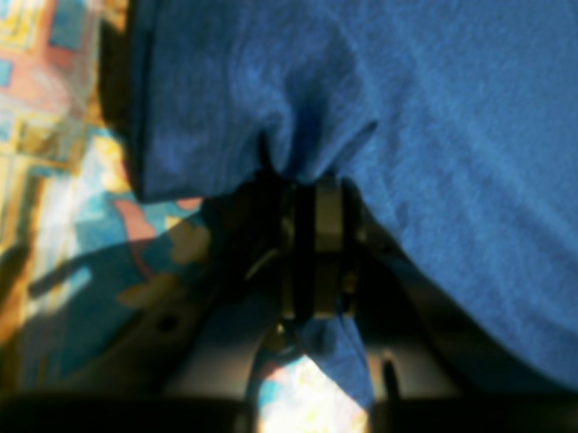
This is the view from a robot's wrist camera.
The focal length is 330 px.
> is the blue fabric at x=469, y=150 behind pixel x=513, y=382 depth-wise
yep
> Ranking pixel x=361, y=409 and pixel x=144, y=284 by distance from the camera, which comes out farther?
pixel x=361, y=409
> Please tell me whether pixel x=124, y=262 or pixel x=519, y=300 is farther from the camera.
pixel x=519, y=300
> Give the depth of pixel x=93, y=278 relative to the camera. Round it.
9 cm
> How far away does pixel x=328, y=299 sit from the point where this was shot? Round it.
10 cm
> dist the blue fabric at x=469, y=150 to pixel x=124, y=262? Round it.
18 cm
